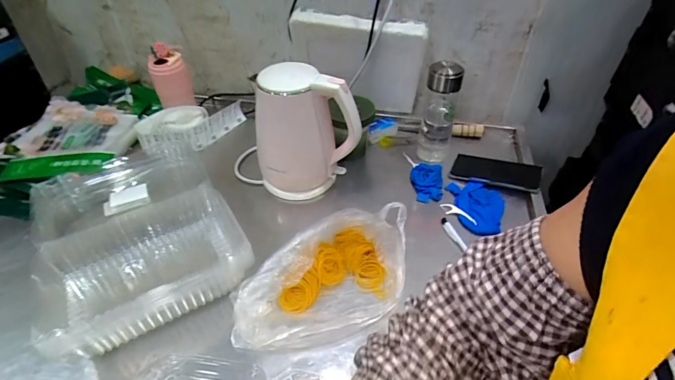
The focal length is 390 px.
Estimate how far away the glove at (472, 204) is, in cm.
71.4
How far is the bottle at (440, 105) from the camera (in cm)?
78.3
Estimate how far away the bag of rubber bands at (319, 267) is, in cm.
58.1
